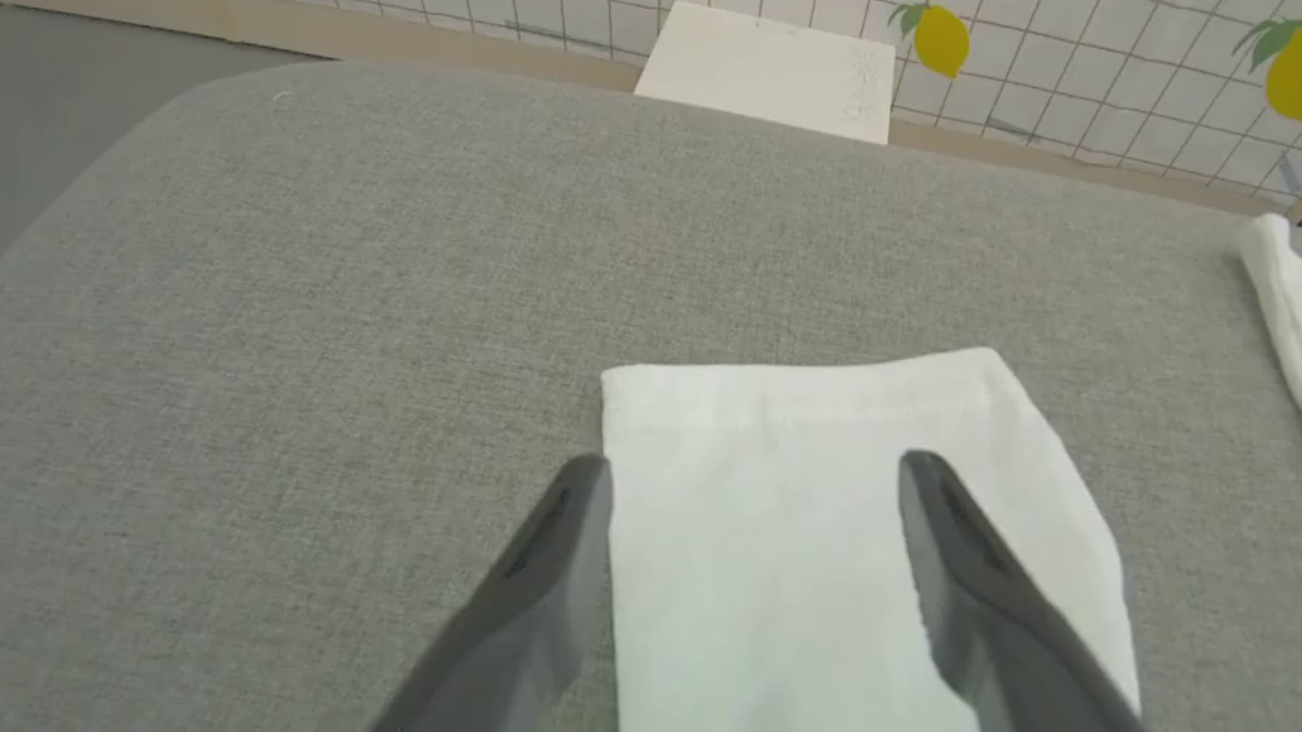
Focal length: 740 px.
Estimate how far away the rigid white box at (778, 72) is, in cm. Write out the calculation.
True size ≈ 22.3 cm
Endpoints: (654, 47), (892, 95)
Size in the image = √((892 − 654)² + (95 − 47)²) = 243 px
Distance = focal length × true size / size in the image = 740 × 22.3 / 243 = 67.9 cm
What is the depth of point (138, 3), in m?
0.826
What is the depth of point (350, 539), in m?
0.170
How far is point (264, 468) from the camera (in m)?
0.179
